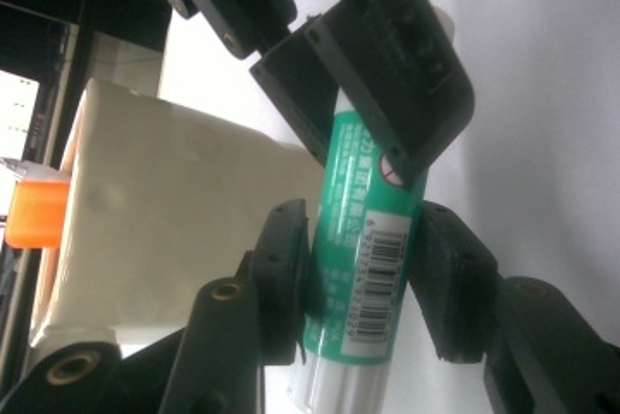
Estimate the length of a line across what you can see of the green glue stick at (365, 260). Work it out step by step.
Real span ≈ 2.0 cm
Edge pixels: (313, 251), (406, 267)
Span in pixels = √((406 − 313)² + (267 − 251)²) = 94 px
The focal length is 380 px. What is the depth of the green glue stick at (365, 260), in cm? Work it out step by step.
Depth = focal length × real span / span in pixels = 380 × 2.0 / 94 = 8.1 cm
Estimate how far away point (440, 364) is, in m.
0.131
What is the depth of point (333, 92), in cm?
10.4
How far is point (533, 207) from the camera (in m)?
0.116
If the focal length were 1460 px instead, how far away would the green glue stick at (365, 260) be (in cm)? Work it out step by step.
Depth = focal length × real span / span in pixels = 1460 × 2.0 / 94 = 31.1 cm
